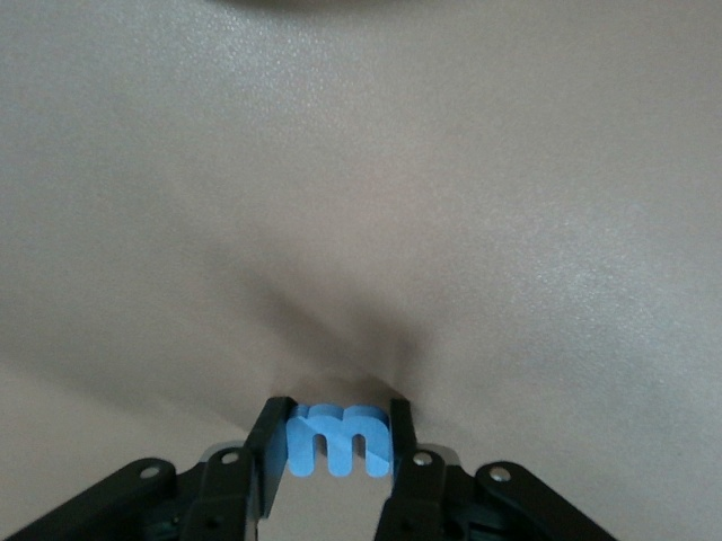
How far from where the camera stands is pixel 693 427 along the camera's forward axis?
0.15 meters

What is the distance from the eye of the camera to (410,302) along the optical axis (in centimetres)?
14.6

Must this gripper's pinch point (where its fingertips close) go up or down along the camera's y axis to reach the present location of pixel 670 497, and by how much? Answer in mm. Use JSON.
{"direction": "down", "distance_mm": 21}

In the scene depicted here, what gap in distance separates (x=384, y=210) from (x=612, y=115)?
75 mm

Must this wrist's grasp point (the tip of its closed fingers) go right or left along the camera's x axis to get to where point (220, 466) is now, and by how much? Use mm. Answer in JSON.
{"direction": "left", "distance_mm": 27}

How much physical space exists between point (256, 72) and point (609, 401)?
0.528 feet

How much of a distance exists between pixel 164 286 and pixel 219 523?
86 mm

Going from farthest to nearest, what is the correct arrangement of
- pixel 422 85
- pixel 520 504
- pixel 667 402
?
pixel 667 402 → pixel 422 85 → pixel 520 504

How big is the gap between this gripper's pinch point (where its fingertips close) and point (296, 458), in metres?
0.02

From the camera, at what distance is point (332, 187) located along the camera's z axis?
13.8cm

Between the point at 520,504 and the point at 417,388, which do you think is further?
the point at 417,388

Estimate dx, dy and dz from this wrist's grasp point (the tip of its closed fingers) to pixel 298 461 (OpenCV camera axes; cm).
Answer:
(-1.3, 0.3, -1.2)

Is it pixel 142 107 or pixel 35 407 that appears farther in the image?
pixel 35 407

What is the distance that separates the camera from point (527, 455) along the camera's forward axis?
15.9 centimetres

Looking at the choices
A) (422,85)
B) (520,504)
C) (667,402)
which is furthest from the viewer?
(667,402)

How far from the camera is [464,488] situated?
11.2 centimetres

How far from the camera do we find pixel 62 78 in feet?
0.44

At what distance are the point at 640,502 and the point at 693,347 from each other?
62mm

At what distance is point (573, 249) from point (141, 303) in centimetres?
14.5

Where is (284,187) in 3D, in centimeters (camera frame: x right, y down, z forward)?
(-2.5, -2.8, 13.9)

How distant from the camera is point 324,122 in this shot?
13.4cm

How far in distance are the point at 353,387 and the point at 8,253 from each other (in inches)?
4.93

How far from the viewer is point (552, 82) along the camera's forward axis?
5.11 inches

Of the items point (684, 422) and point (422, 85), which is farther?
point (684, 422)

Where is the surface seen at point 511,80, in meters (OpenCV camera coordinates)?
(0.044, -0.058, 0.130)

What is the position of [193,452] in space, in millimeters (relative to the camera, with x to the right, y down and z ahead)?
(-64, 66, 161)

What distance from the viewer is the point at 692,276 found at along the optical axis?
142 millimetres
